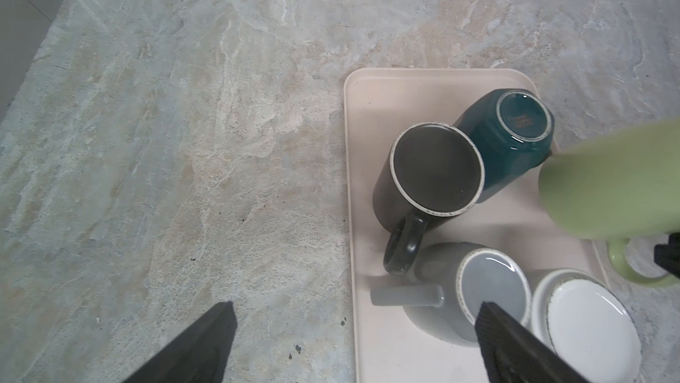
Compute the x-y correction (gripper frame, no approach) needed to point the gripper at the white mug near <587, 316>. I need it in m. 0.168 meters right, then 0.090 meters down
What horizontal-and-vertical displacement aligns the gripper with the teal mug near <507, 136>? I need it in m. 0.119 meters right, then 0.012 meters up
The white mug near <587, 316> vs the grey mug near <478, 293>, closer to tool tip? The grey mug
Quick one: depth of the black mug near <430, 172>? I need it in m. Approx. 0.206 meters
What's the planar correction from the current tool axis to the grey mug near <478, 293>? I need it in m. 0.080 meters right, then 0.062 meters down
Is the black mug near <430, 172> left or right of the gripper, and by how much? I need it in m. 0.058 meters right
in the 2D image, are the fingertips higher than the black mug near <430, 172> No
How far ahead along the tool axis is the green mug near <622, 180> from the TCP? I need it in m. Approx. 0.106 meters
